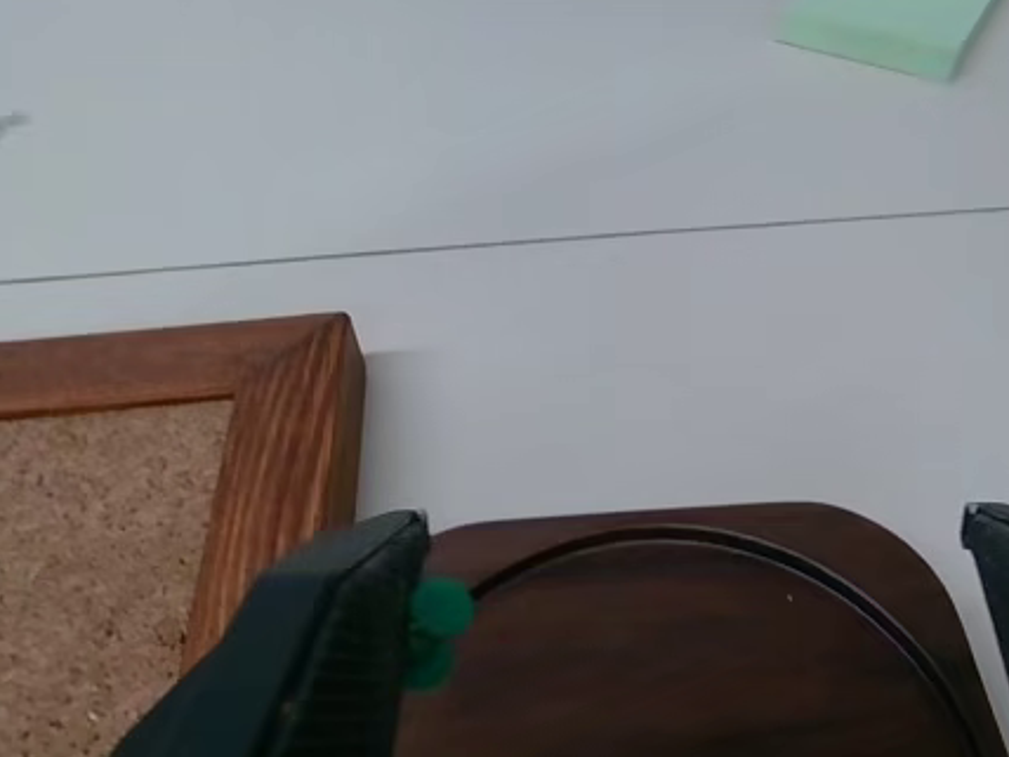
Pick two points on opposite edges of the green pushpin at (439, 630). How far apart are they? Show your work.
Real size ≈ 1.2 cm
Opposite edges: (434, 686), (444, 578)
Size in pixels = √((444 − 434)² + (686 − 578)²) = 108 px
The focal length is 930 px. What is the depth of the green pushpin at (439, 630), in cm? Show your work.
Distance from the camera = focal length × real size ÷ size in pixels = 930 × 1.2 ÷ 108 = 10.3 cm
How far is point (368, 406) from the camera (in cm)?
18.4
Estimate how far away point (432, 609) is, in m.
0.10
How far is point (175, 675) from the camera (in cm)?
13.5
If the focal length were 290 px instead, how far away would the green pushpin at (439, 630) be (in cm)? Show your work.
Distance from the camera = focal length × real size ÷ size in pixels = 290 × 1.2 ÷ 108 = 3.2 cm
